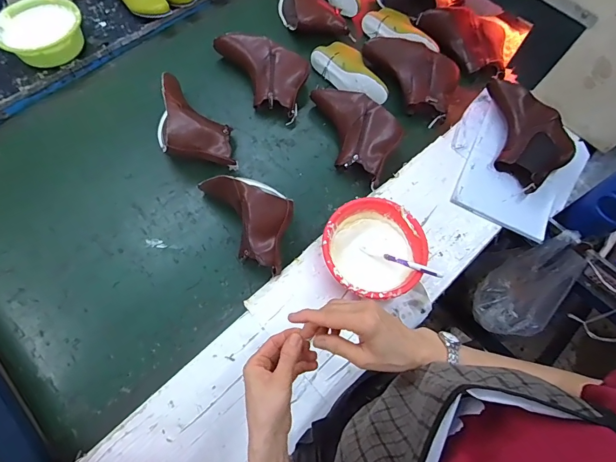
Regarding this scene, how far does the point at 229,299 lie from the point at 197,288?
69 millimetres

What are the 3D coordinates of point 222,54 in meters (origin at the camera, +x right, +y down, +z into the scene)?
(-0.220, -0.453, 0.945)

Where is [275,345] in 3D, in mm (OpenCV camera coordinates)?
(-42, 150, 481)

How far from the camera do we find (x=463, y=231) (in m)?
0.78

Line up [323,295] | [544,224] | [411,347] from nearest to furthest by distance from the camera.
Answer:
[411,347] → [323,295] → [544,224]

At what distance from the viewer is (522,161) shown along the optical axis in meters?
0.78

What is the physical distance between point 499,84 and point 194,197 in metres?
0.75

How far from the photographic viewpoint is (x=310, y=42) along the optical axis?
997mm

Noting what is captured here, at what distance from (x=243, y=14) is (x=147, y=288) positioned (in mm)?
814

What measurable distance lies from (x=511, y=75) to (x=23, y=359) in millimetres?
1247

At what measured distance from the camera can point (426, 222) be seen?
787 millimetres

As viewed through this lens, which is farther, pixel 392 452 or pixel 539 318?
pixel 539 318

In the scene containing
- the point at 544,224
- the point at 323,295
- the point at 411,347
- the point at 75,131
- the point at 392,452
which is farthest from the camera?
the point at 75,131

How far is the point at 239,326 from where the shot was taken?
67.0 cm

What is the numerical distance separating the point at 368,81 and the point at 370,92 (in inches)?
1.05

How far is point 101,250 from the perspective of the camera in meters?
0.75

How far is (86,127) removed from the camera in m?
0.88

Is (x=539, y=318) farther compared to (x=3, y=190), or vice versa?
(x=539, y=318)

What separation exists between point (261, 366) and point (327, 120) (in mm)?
619

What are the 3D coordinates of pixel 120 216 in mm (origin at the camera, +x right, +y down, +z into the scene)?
(-401, -30, 788)

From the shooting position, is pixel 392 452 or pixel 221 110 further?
pixel 221 110

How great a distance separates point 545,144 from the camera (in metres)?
0.78

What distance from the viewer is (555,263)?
860 mm
